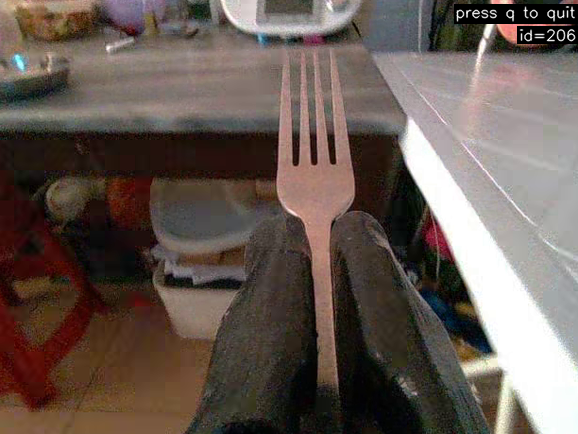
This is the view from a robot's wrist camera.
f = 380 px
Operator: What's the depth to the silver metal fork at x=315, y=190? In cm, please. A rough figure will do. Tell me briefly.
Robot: It's 11 cm away.
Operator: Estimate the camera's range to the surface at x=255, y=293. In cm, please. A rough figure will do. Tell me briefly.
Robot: It's roughly 7 cm from the lens.
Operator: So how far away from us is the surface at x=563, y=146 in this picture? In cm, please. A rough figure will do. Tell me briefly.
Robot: Approximately 32 cm.
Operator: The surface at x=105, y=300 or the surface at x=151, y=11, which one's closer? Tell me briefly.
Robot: Pretty sure it's the surface at x=151, y=11.
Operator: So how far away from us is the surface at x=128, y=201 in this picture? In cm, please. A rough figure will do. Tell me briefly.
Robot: About 102 cm from the camera.
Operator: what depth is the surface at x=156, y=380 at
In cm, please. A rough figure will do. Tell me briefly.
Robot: 88 cm, roughly.
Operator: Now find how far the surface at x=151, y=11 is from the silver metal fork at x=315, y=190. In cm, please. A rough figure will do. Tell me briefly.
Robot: That's roughly 83 cm.
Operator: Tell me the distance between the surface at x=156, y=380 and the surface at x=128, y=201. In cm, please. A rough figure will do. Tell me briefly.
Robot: Looks like 45 cm.
